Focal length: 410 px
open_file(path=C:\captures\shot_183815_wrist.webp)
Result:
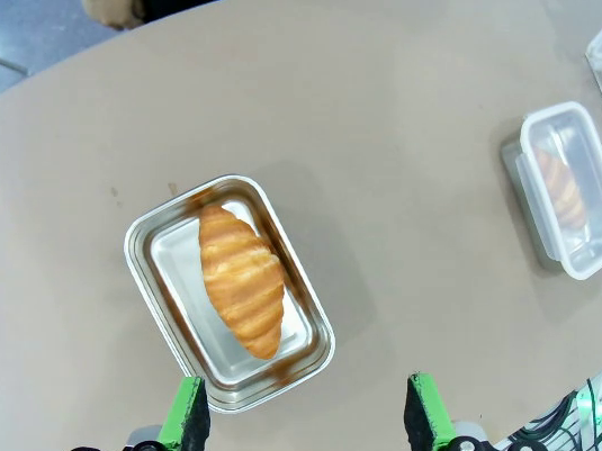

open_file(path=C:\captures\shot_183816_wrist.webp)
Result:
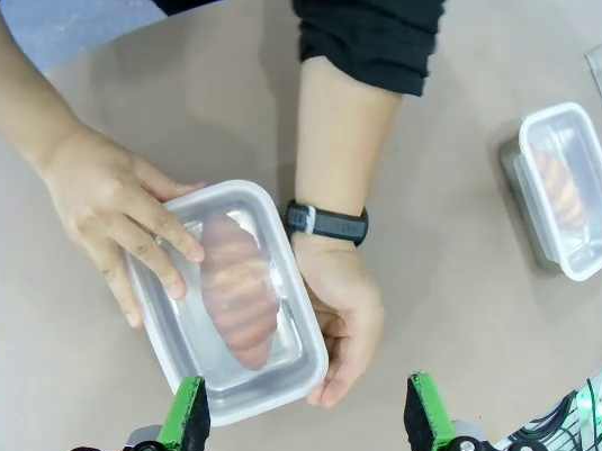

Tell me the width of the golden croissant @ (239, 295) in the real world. Somewhere near 0.06 meters.
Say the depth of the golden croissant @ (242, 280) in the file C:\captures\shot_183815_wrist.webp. Roughly 0.34 meters.
